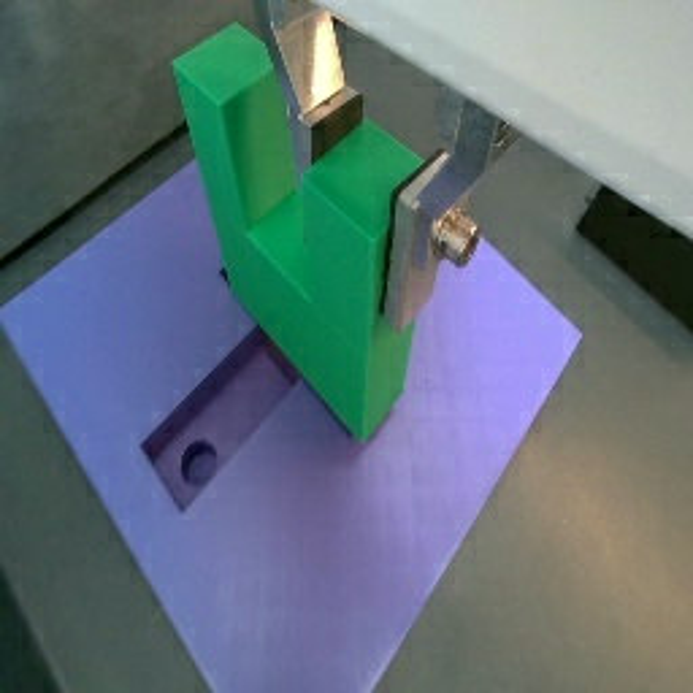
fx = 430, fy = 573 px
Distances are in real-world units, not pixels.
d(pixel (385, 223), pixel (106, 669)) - 220 millimeters.
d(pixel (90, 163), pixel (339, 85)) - 259 millimeters.
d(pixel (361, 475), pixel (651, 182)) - 162 millimeters.
